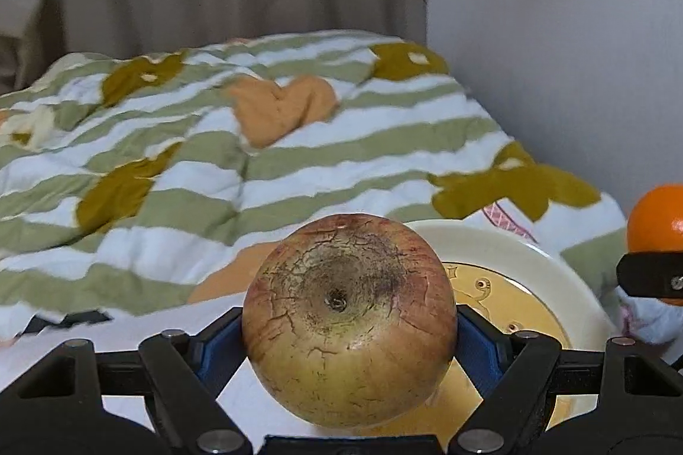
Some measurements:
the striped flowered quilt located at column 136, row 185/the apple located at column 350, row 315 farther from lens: striped flowered quilt
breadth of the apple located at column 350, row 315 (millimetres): 64
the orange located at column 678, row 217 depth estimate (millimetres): 144
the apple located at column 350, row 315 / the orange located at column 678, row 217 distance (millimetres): 138
